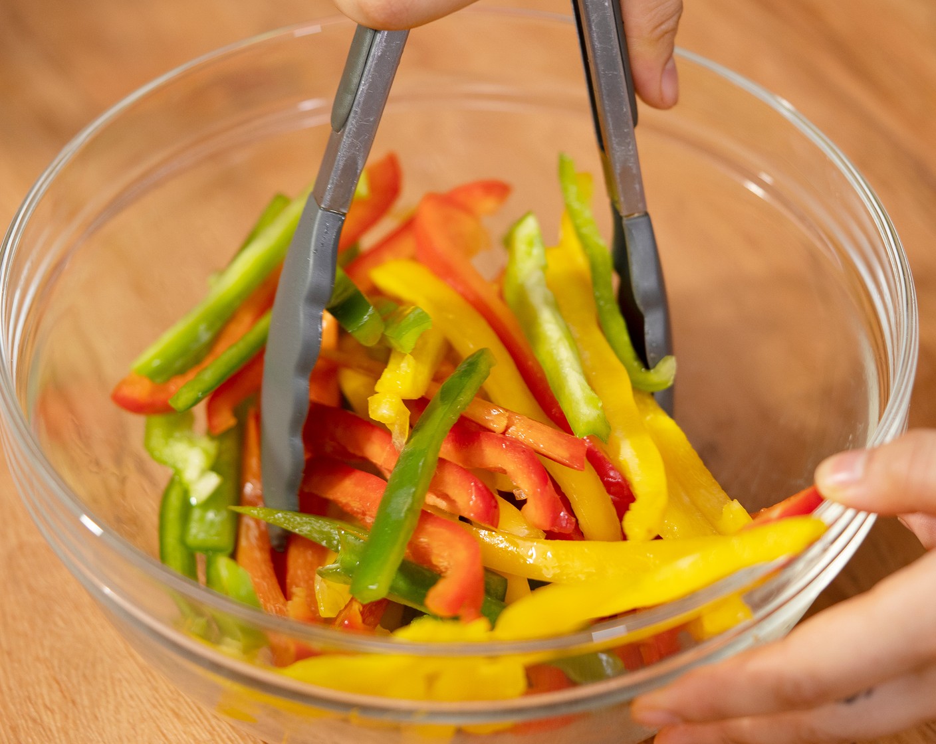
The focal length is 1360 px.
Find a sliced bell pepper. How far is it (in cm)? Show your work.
Pixel: (654, 581)
Edges: (494, 632), (823, 525)
Apparent size = √((823 - 494)² + (632 - 525)²) = 346 px
Real size ≈ 8.3 cm
Depth = focal length × real size / apparent size = 1360 × 8.3 / 346 = 32.6 cm
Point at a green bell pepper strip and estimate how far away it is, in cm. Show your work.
Pixel: (351, 555)
Edges: (233, 506), (500, 609)
Apparent size = √((500 - 233)² + (609 - 506)²) = 286 px
Real size ≈ 7.7 cm
Depth = focal length × real size / apparent size = 1360 × 7.7 / 286 = 36.6 cm
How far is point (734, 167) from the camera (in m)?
0.480
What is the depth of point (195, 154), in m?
0.483
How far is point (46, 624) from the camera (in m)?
0.398
